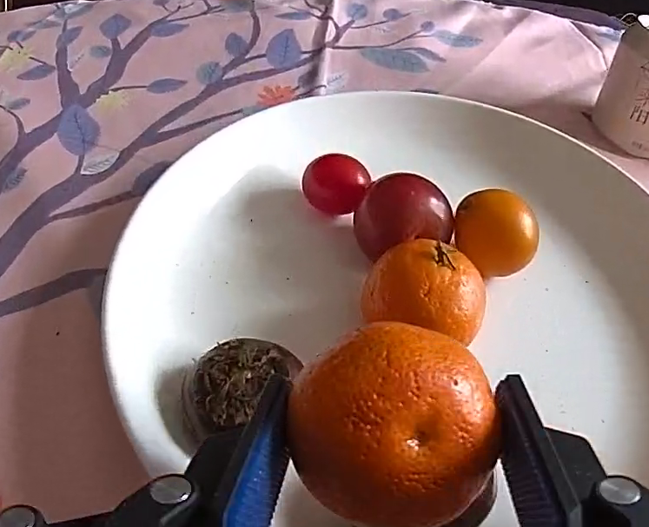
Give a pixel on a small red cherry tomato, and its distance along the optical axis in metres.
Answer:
[336,184], 0.231 metres

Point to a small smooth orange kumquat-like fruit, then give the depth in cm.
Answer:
[495,232], 20.4 cm

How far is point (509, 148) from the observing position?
27.0 cm

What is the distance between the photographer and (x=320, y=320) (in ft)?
0.687

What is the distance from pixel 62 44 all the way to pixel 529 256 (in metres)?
0.365

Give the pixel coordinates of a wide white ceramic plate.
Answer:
[191, 243]

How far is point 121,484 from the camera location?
0.162 m

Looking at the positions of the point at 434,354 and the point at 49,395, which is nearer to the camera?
the point at 434,354

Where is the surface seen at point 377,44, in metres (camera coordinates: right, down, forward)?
(0.037, -0.165, 0.379)

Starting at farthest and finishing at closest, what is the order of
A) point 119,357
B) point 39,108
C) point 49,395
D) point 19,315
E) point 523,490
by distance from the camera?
1. point 39,108
2. point 19,315
3. point 49,395
4. point 119,357
5. point 523,490

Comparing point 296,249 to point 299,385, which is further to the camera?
point 296,249

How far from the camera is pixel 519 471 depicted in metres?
0.093

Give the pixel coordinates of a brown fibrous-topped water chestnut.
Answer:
(235,392)

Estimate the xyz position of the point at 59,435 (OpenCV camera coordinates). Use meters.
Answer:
(-0.098, 0.062, 0.171)

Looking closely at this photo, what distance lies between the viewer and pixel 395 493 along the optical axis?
94 mm

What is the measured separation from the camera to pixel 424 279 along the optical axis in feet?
0.577

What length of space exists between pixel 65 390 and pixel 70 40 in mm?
300

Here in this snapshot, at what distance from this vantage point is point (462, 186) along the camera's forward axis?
265 mm

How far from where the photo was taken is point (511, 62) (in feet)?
1.278

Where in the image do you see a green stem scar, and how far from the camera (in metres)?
(445, 255), 0.182 metres

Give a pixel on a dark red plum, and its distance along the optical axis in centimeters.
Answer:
(402,214), 20.4 centimeters

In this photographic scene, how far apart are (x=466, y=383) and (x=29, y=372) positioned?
16.9 cm

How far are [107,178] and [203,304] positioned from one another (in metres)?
0.109
